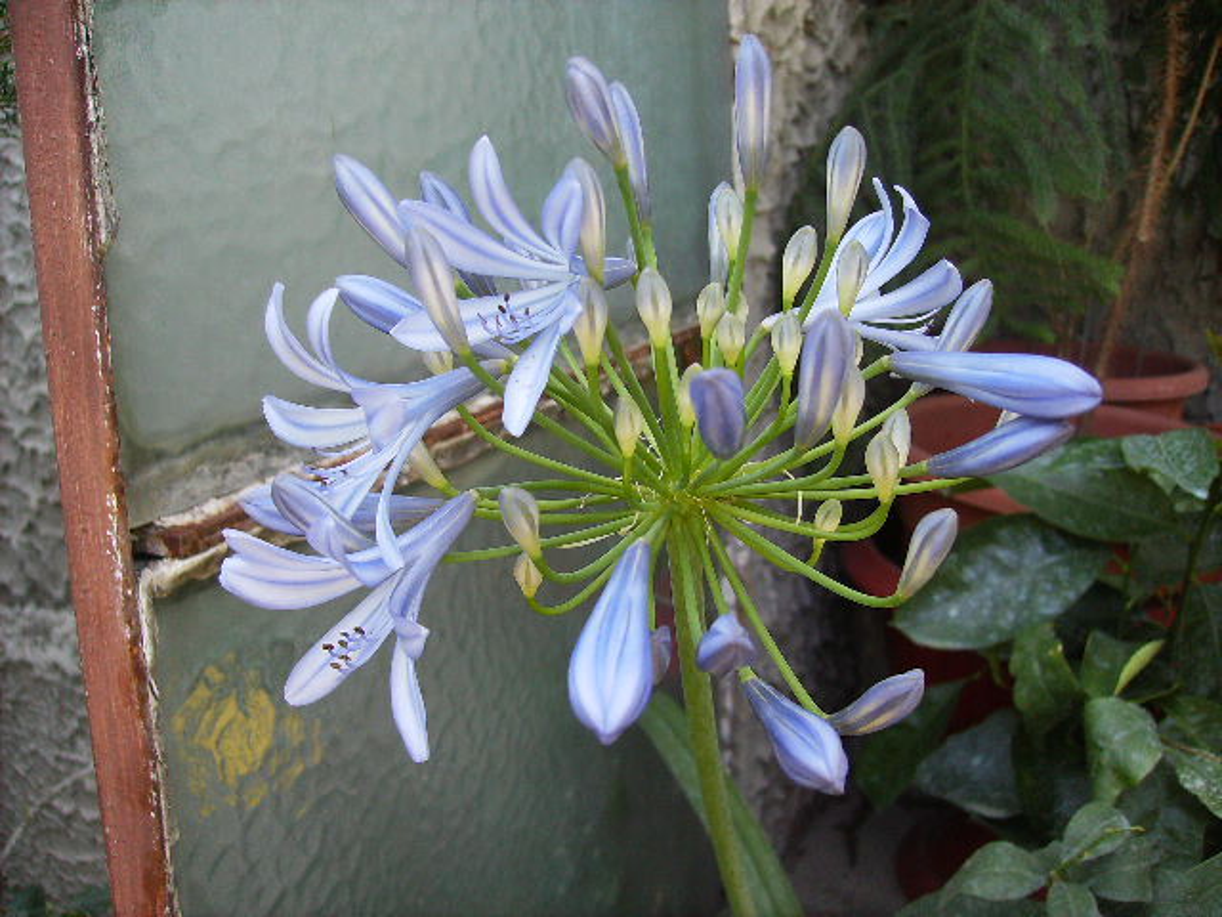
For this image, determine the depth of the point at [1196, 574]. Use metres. 0.517 m
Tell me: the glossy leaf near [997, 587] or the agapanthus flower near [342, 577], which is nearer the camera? the agapanthus flower
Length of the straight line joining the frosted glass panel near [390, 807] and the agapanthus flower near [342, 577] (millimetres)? 134 mm
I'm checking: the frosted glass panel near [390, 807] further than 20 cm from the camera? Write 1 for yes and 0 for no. 1
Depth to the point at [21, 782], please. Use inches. 18.7 in
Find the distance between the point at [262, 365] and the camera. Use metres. 0.402 m
